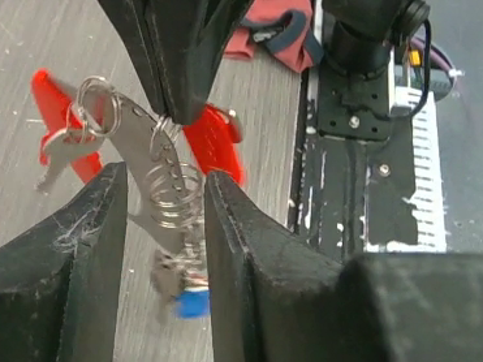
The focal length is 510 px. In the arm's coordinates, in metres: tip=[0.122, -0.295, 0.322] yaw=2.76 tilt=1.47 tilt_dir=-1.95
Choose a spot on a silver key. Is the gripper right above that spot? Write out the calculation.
Silver key: pixel (70, 143)
Where the gripper would land: (163, 174)
Offset right in the image ≈ -0.039 m
Offset up in the image ≈ 0.033 m
Image right, in the arm's axes = (cos(yaw), sin(yaw)) = (cos(2.76), sin(2.76)) = (-0.928, 0.372)
Image up, in the arm's axes = (-sin(yaw), cos(yaw)) = (-0.372, -0.928)
Move = offset right · image right + offset up · image up = -0.039 · (-0.928, 0.372) + 0.033 · (-0.372, -0.928) = (0.024, -0.045) m
Target = tip + move = (0.122, -0.295) + (0.024, -0.045) = (0.146, -0.340) m
Distance to move = √(0.024² + (-0.045)²) = 0.051 m
Lined up (within 0.02 m)? 0.051 ≥ 0.02, so no
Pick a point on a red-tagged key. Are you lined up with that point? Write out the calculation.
Red-tagged key: pixel (54, 100)
Where the gripper would land: (163, 174)
Offset right in the image ≈ -0.046 m
Offset up in the image ≈ 0.050 m
Image right, in the arm's axes = (cos(yaw), sin(yaw)) = (cos(2.76), sin(2.76)) = (-0.928, 0.372)
Image up, in the arm's axes = (-sin(yaw), cos(yaw)) = (-0.372, -0.928)
Move = offset right · image right + offset up · image up = -0.046 · (-0.928, 0.372) + 0.050 · (-0.372, -0.928) = (0.024, -0.064) m
Target = tip + move = (0.122, -0.295) + (0.024, -0.064) = (0.146, -0.359) m
Distance to move = √(0.024² + (-0.064)²) = 0.068 m
Lined up (within 0.02 m)? 0.068 ≥ 0.02, so no
